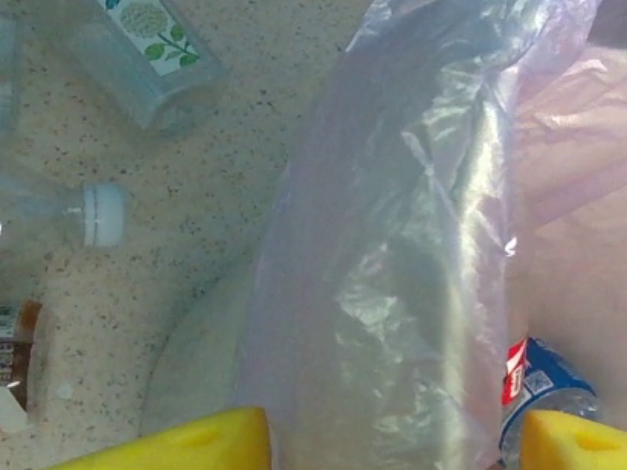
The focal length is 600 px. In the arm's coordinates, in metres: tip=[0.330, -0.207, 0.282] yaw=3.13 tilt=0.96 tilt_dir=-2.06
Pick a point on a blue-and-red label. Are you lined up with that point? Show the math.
Blue-and-red label: at (539, 385)
Spot straight below the gripper: (114, 433)
Offset right in the picture ≈ 0.185 m
Offset up in the picture ≈ 0.025 m
Picture right, in the arm's axes = (cos(yaw), sin(yaw)) = (cos(3.13), sin(3.13)) = (-1.000, 0.012)
Picture up, in the arm's axes = (-sin(yaw), cos(yaw)) = (-0.012, -1.000)
Move = offset right × picture right + offset up × picture up = 0.185 × (-1.000, 0.012) + 0.025 × (-0.012, -1.000) = (-0.185, -0.023) m
Goal = tip + move = (0.330, -0.207) + (-0.185, -0.023) = (0.145, -0.230) m
Length of the move = √((-0.185)² + (-0.023)²) = 0.186 m
Lined up (within 0.02 m)? 0.186 ≥ 0.02, so no
